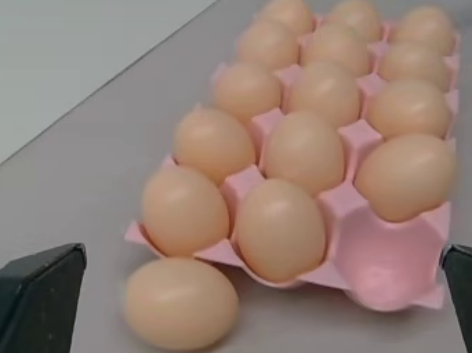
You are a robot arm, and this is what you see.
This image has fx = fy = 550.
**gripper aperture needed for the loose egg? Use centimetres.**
~4.6 cm

